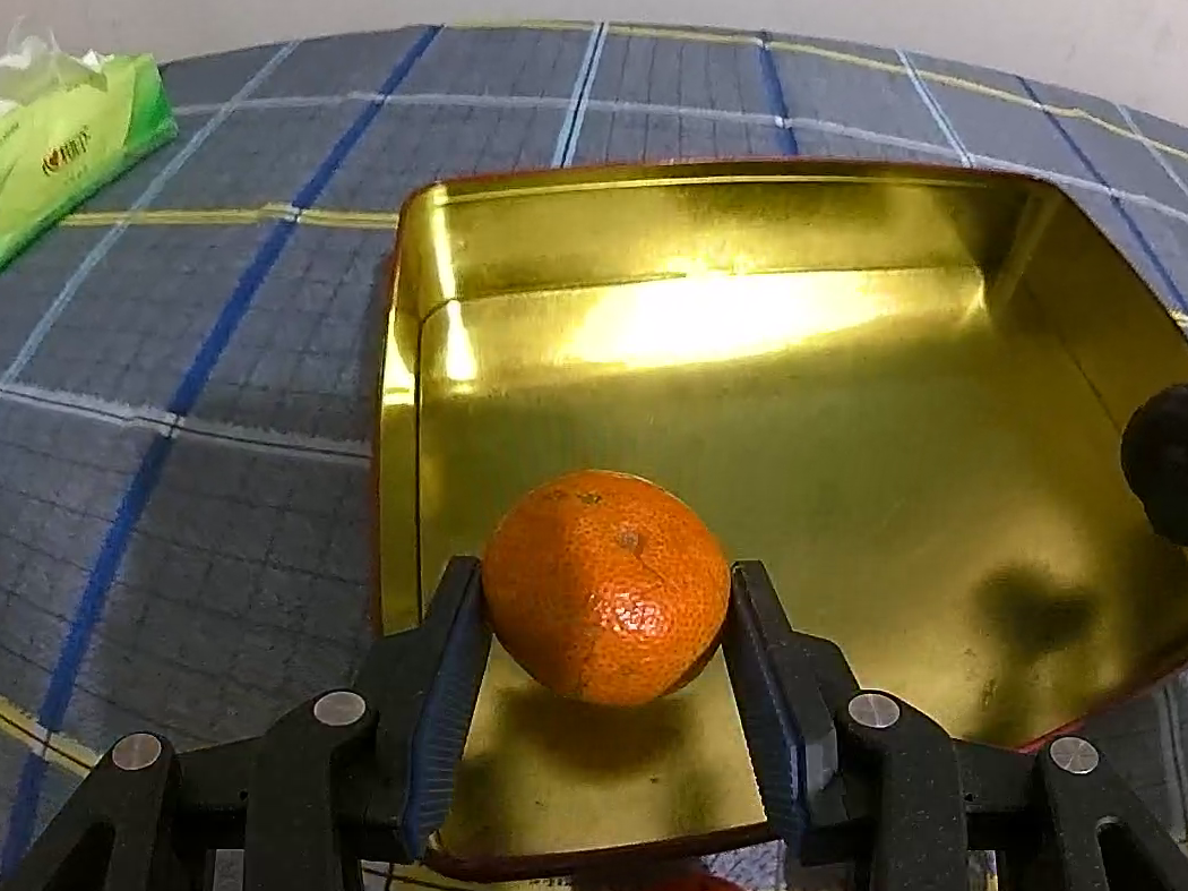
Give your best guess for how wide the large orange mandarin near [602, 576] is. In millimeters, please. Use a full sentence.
The breadth of the large orange mandarin near [602, 576] is about 38 mm.

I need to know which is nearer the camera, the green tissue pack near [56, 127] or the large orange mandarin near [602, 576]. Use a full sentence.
In the depth comparison of the green tissue pack near [56, 127] and the large orange mandarin near [602, 576], the closer one is the large orange mandarin.

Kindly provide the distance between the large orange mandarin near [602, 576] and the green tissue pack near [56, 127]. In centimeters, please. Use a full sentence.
The real-world distance between the large orange mandarin near [602, 576] and the green tissue pack near [56, 127] is approximately 34.8 cm.

